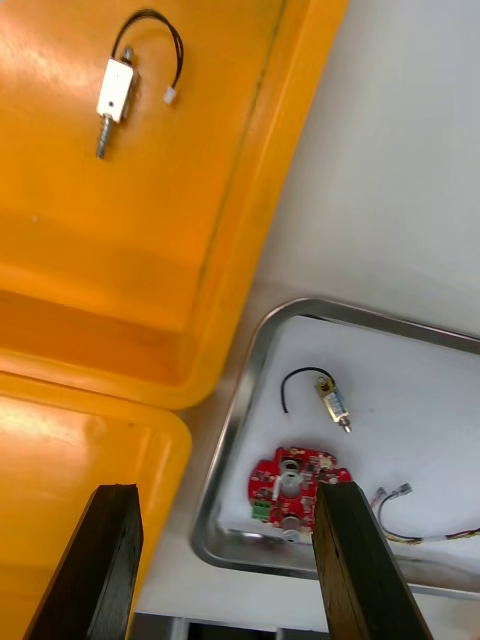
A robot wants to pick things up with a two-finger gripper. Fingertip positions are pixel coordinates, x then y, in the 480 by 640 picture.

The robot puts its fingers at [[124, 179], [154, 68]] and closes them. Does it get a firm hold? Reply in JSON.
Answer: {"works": false, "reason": "slips"}

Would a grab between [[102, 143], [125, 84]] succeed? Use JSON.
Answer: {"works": false, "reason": "too_narrow"}

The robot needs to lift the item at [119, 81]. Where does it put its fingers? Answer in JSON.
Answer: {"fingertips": [[83, 102], [143, 126]]}

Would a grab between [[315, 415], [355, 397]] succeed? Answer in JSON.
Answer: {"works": true}

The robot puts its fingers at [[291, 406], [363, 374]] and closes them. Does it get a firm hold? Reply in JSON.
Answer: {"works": true}

